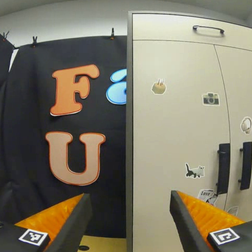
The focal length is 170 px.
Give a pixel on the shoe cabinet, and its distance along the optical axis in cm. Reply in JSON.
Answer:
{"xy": [182, 136], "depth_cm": 40.0}

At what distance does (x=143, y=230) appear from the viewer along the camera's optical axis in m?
0.378

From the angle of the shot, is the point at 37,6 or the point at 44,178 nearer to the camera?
the point at 44,178

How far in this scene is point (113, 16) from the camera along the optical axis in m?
1.558

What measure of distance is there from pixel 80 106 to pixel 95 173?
0.417 meters

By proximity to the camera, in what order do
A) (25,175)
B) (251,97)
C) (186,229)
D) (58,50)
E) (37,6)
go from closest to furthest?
(186,229) < (251,97) < (25,175) < (58,50) < (37,6)

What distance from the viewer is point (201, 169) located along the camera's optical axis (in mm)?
385

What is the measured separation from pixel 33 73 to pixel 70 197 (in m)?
0.885

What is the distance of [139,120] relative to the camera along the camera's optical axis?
0.413m

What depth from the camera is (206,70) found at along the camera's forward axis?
41.9cm

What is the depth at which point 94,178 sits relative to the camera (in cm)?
83.8

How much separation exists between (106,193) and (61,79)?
0.770 m

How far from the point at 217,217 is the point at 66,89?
3.153 feet

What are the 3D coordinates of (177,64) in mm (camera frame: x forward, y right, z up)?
(429, 146, 198)

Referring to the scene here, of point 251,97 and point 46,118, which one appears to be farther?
point 46,118

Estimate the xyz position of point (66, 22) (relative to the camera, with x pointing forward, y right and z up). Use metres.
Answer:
(1.504, -0.703, 1.345)

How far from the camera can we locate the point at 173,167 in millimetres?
393

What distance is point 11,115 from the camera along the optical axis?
803 mm
